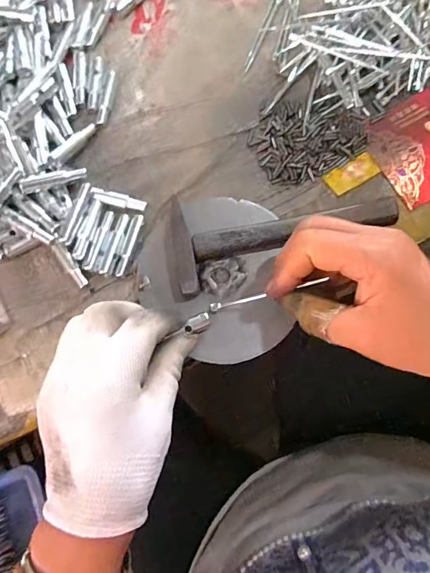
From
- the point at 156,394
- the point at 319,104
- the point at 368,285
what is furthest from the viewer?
the point at 319,104

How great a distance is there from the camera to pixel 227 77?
36.8 cm

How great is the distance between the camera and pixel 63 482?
0.249 metres

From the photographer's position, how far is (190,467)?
517 mm

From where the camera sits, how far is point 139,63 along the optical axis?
37.2 centimetres

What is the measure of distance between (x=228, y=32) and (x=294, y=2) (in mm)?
70

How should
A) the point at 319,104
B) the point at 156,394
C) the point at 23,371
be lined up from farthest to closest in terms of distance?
1. the point at 319,104
2. the point at 23,371
3. the point at 156,394

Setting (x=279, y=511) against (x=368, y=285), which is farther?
(x=279, y=511)

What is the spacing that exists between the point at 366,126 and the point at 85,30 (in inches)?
10.64

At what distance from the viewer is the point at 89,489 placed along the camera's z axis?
242mm

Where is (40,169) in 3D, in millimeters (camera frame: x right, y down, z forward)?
(-144, -98, 340)

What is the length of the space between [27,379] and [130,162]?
0.627 feet

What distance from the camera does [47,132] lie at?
1.148 ft

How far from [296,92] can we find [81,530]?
0.361 m

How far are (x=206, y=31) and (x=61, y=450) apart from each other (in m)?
0.368

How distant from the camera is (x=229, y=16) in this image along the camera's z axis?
0.380 metres

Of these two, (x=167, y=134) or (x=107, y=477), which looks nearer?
(x=107, y=477)

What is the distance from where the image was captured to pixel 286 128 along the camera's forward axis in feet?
1.142

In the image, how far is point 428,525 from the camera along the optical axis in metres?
0.266

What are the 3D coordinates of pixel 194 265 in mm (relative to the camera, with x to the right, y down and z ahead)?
(-16, -18, 308)

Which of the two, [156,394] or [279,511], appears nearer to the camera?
[156,394]

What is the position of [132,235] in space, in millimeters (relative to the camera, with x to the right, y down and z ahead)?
(-66, -42, 331)

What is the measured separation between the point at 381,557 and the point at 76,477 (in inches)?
7.38
